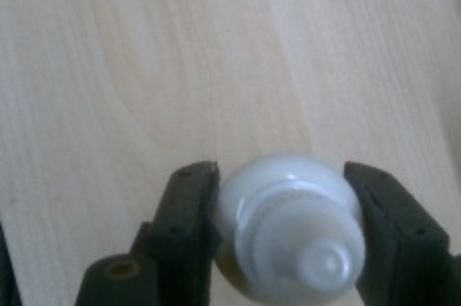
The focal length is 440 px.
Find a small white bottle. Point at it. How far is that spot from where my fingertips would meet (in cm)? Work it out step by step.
Where the fingertips would meet: pixel (271, 192), depth ≈ 11.2 cm
Small white bottle: pixel (288, 212), depth ≈ 7.8 cm
Forward = object depth − fingertip depth = 7.8 − 11.2 = -3.4 cm
Right of the fingertips ≈ 0.0 cm
Down from the fingertips ≈ 0.2 cm
Straight-line distance = √(forward² + right² + down²) = √((-3.4)² + 0.0² + 0.2²) = 3.4 cm
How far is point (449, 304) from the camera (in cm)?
6.8
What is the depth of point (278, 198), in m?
0.08
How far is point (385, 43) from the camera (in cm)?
15.5
